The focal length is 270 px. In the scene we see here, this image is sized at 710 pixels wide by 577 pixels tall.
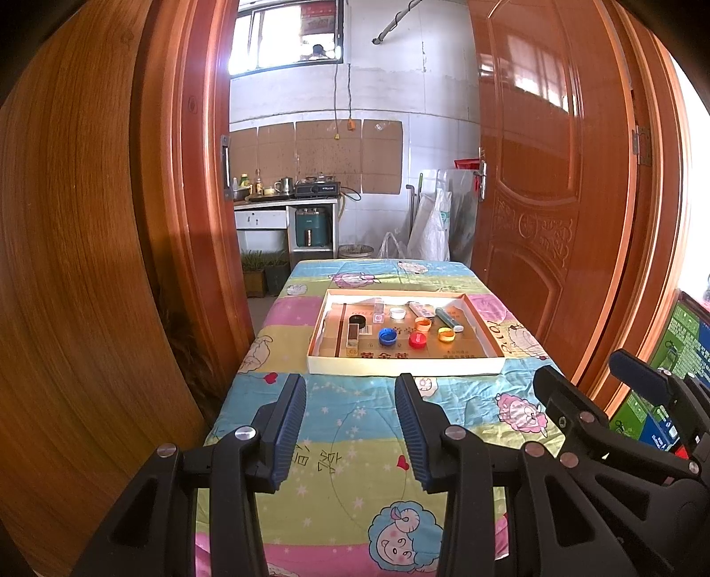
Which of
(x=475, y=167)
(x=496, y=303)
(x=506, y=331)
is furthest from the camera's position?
(x=475, y=167)

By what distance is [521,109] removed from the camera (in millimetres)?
633

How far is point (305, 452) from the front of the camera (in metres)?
0.273

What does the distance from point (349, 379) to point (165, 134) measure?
0.403 m

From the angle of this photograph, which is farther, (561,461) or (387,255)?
(387,255)

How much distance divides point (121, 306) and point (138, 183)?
0.516 ft

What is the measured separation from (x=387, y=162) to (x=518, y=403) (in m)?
2.190

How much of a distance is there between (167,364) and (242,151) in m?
2.378

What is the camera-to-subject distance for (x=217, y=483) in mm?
54

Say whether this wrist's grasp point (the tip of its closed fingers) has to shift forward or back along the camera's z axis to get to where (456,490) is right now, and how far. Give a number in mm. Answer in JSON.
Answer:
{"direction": "back", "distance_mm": 76}

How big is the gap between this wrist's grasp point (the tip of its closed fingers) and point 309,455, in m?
0.194

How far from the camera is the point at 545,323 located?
0.716 metres

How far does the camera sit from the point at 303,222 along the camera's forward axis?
189.2 centimetres

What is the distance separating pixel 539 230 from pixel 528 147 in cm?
30.6

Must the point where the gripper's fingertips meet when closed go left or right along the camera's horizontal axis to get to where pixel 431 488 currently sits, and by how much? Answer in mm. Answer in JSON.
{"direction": "right", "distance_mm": 24}

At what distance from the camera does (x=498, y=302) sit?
59.9cm

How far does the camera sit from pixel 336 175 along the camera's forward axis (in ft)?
6.826

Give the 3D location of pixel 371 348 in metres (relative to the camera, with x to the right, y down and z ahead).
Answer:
(0.031, 0.062, 0.444)

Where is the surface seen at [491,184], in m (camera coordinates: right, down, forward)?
(0.603, -0.550, 0.988)

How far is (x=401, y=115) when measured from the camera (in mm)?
1829

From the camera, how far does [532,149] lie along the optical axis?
25.72 inches

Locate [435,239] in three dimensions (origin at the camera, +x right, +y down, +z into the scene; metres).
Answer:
(0.507, -0.438, 1.580)

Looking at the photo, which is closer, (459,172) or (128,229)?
(128,229)

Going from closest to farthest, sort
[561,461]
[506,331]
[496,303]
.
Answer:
[561,461]
[506,331]
[496,303]

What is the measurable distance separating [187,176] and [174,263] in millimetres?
107

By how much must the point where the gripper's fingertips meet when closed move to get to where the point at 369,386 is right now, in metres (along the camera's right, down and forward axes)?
(0.023, 0.071, 0.239)
